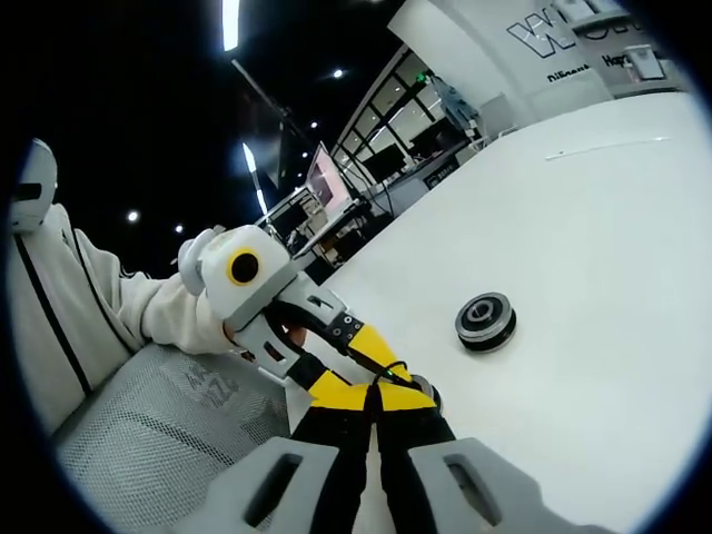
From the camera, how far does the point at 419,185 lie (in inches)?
81.90

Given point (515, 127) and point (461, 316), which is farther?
point (515, 127)

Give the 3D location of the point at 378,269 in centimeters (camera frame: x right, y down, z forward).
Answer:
(2.0, -0.6, 42.6)

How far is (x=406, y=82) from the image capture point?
9.318ft

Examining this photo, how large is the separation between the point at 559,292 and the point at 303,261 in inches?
161.95

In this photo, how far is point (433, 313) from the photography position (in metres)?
0.215

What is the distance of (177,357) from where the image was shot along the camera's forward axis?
0.213 metres

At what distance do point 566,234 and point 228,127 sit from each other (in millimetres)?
3641

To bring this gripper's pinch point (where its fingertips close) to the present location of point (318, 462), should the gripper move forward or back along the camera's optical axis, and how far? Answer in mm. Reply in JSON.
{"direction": "back", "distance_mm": 80}

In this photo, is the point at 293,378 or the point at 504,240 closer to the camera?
the point at 293,378

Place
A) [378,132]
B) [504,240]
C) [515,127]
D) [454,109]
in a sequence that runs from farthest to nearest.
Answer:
[378,132], [454,109], [515,127], [504,240]

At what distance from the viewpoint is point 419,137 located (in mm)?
3129

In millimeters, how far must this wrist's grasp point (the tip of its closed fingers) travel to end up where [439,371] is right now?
54

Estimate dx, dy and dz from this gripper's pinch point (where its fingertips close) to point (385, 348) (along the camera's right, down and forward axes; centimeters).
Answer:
(0.7, -1.3, 2.0)

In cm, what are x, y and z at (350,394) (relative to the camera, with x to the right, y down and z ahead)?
(-0.7, 5.0, 8.9)

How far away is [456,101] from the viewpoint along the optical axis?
5.843 ft

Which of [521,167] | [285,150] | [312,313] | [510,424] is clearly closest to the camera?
[510,424]

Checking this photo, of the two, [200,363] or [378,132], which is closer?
[200,363]

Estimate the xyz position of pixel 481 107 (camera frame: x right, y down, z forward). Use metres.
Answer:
(1.136, -1.658, 1.721)

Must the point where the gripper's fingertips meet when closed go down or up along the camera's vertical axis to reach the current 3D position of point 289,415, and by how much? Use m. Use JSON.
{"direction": "down", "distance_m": 0.096}

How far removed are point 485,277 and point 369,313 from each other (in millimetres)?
156

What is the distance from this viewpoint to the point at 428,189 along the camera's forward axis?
6.918 ft

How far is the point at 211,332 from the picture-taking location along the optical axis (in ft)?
0.660

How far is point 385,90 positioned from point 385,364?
14.765 feet

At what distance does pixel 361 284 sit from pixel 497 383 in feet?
1.071

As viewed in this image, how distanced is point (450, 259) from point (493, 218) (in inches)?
3.59

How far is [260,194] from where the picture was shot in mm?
4675
